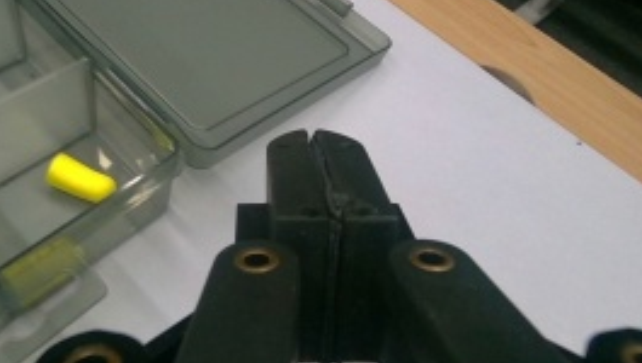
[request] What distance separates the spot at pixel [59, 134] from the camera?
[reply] 18.4 centimetres
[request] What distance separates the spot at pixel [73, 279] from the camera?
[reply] 17.0 centimetres
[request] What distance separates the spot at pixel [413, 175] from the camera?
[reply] 23.7 centimetres
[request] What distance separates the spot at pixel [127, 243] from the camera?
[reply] 18.3 centimetres
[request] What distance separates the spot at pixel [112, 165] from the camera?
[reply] 19.6 centimetres
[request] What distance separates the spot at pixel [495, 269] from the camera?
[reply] 22.3 centimetres
